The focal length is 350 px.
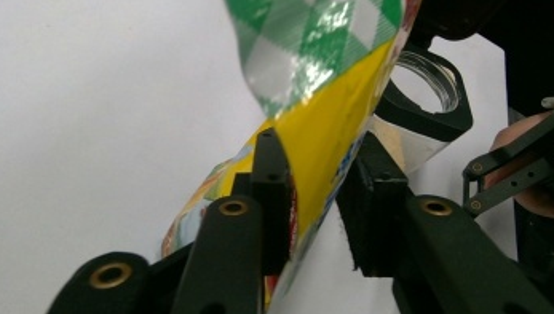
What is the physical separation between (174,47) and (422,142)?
20.8 centimetres

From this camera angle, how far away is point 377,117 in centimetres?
22.0

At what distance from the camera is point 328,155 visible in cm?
7.8

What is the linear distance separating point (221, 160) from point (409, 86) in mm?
147

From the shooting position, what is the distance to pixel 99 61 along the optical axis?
0.837 ft

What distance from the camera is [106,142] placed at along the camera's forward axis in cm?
22.5

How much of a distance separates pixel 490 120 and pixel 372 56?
379mm

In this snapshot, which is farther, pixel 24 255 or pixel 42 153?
pixel 42 153

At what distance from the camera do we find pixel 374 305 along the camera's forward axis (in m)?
0.228

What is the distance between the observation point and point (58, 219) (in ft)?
0.631

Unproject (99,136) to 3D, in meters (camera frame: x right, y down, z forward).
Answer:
(-0.115, -0.014, 0.225)

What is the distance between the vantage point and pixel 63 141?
21.6 centimetres

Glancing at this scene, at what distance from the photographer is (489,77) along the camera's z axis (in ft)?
1.407

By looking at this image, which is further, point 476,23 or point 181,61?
point 181,61

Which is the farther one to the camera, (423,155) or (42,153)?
(423,155)

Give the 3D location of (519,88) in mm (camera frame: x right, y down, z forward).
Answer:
(855, -242, 1205)

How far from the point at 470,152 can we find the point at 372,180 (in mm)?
316
